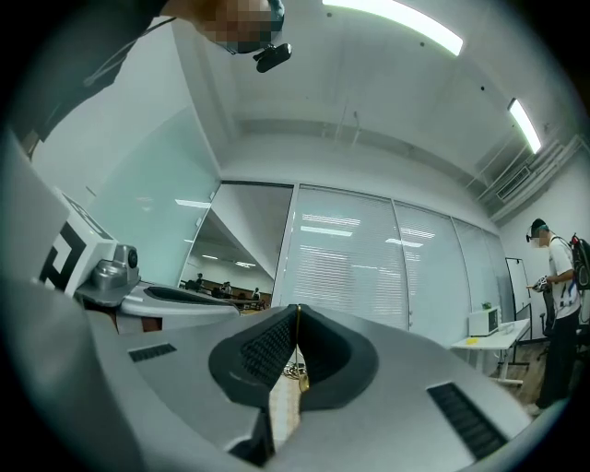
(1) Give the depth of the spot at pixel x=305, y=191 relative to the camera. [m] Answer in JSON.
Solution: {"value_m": 1.417}
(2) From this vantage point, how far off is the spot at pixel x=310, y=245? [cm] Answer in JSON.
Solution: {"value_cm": 114.9}
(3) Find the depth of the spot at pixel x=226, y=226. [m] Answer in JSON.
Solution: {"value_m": 2.081}
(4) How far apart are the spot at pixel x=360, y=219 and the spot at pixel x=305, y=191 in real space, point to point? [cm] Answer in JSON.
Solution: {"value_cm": 63.2}
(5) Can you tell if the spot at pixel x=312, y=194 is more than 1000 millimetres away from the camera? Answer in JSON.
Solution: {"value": true}
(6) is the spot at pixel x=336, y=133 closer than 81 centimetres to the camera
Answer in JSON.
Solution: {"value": false}
